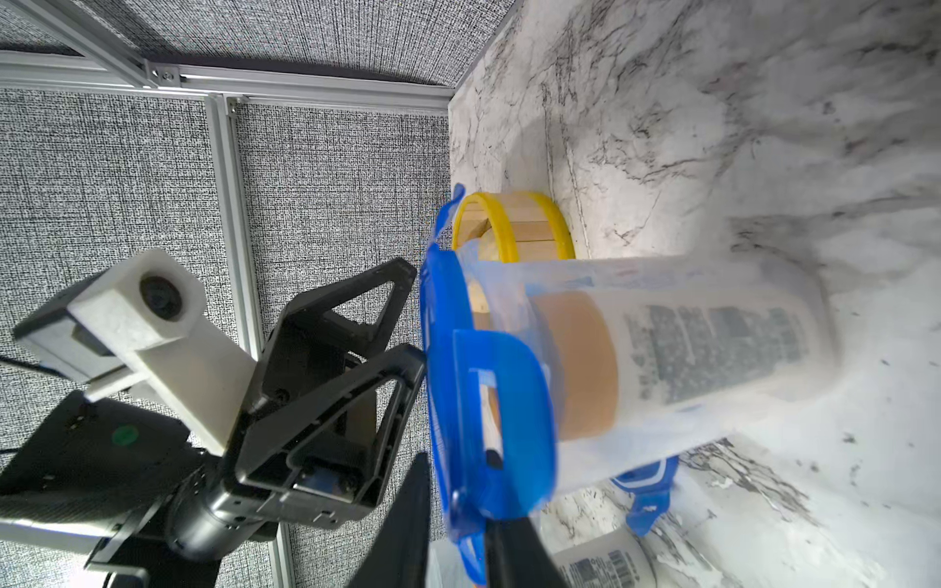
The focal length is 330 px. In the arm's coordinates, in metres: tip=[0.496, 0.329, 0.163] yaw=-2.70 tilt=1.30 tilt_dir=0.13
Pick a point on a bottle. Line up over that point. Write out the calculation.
Bottle: at (713, 356)
Spot straight below the gripper: (753, 412)
Offset right in the picture ~ 0.006 m (as if seen from straight overhead; perspective puts the point's pixel left of the landing spot)
Offset up in the picture ~ 0.027 m
Picture right, in the arm's axes = (cos(yaw), sin(yaw)) = (cos(-2.70), sin(-2.70)) = (-0.904, -0.427)
Picture up, in the arm's axes = (-sin(yaw), cos(yaw)) = (0.427, -0.904)
Move = offset right * picture right + offset up * picture up = 0.006 * (-0.904, -0.427) + 0.027 * (0.427, -0.904) = (0.006, -0.027) m
Target = tip + move = (0.496, 0.329) + (0.006, -0.027) = (0.502, 0.302) m
Length of the move = sqrt(0.006**2 + (-0.027)**2) = 0.028 m
Lined up to begin with (within 0.02 m)? 0.028 >= 0.02, so no
